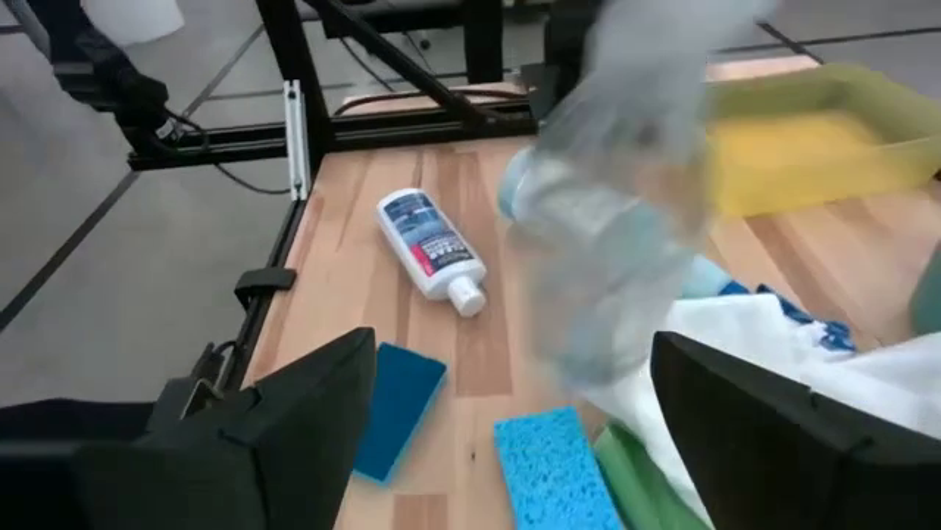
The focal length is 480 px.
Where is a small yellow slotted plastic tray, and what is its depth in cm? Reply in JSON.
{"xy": [825, 134], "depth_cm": 60.2}
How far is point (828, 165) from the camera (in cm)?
48.9
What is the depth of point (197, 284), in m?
1.703
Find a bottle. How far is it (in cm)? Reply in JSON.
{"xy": [443, 264], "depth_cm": 45.0}
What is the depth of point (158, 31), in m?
3.690
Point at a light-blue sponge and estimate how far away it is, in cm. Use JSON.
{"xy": [560, 499], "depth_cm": 30.8}
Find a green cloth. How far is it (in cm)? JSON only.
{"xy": [652, 508], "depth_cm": 31.0}
